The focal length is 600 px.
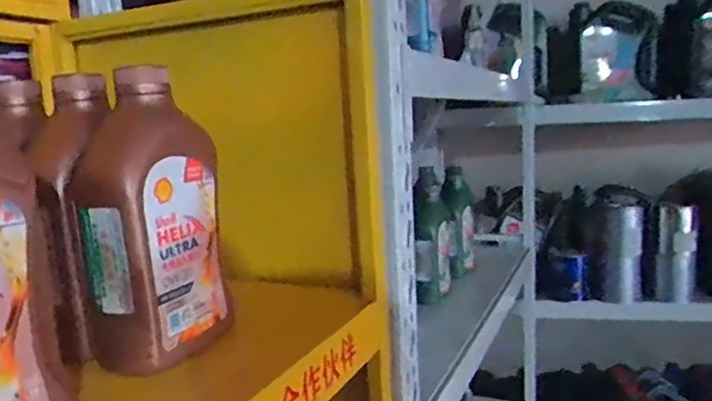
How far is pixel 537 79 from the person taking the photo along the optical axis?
1.72m

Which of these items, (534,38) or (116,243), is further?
(534,38)

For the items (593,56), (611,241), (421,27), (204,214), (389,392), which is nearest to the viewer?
(204,214)

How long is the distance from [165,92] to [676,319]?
5.749ft

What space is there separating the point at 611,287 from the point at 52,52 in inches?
63.73

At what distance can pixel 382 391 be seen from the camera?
1.970ft

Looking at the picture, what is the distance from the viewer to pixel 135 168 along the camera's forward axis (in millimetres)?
414

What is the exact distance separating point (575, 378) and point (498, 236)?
0.71m

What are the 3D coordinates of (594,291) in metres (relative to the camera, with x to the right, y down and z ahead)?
(0.724, 0.277, 1.812)

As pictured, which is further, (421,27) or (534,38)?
(534,38)

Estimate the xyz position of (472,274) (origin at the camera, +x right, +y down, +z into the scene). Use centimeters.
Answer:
(26.7, 17.0, 137.3)

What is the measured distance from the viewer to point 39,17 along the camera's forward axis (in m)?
0.67

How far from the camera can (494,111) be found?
5.324ft

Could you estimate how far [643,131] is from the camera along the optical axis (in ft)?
6.72

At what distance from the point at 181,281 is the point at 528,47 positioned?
138.8 cm

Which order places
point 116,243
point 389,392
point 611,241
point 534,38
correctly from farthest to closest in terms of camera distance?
point 611,241 → point 534,38 → point 389,392 → point 116,243

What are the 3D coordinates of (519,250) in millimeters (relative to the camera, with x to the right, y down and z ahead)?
(457, 139, 1669)

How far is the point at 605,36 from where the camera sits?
193.0 cm

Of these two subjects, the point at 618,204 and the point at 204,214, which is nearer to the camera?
the point at 204,214

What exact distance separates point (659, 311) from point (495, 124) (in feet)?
2.42

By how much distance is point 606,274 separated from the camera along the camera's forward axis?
1.78m

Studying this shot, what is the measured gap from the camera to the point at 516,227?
189.3 cm

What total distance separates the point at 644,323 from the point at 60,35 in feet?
5.68
